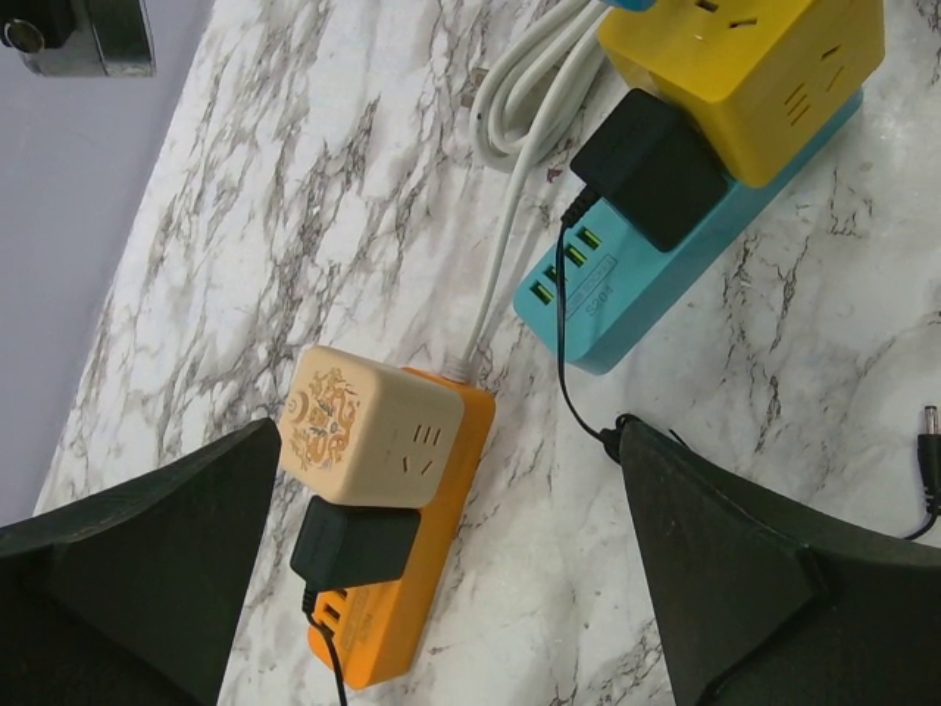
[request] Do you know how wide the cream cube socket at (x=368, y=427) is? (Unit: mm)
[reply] 74 mm or so.
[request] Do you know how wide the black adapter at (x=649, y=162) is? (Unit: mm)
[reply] 35 mm or so.
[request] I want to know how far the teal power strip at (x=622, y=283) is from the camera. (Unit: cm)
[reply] 23.7 cm or so.
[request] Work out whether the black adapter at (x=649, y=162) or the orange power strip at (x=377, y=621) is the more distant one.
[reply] The orange power strip is the more distant one.
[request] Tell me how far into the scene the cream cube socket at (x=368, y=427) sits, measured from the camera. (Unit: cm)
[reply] The cream cube socket at (x=368, y=427) sits about 22.6 cm away.
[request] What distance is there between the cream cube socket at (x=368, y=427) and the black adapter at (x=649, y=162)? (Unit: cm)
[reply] 14.0 cm or so.
